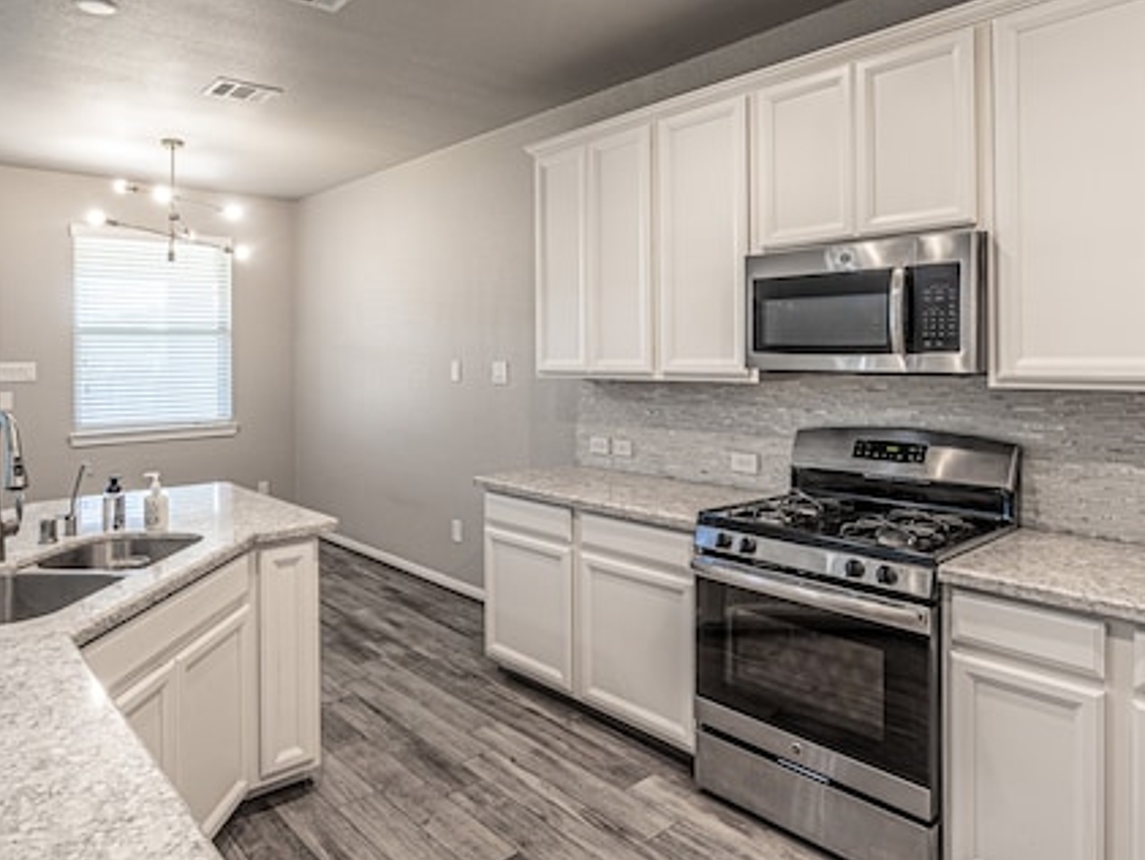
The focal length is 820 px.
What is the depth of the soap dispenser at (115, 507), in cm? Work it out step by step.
Opposite edges: (113, 475), (114, 531)
Real size ≈ 18.1 cm
Size in pixels = √((114 − 113)² + (531 − 475)²) = 56 px
Distance = focal length × real size / size in pixels = 820 × 18.1 / 56 = 265.0 cm
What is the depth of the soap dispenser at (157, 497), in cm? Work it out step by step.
Opposite edges: (156, 471), (156, 530)
Real size ≈ 18.9 cm
Size in pixels = 530 − 471 = 59 px
Distance = focal length × real size / size in pixels = 820 × 18.9 / 59 = 262.7 cm
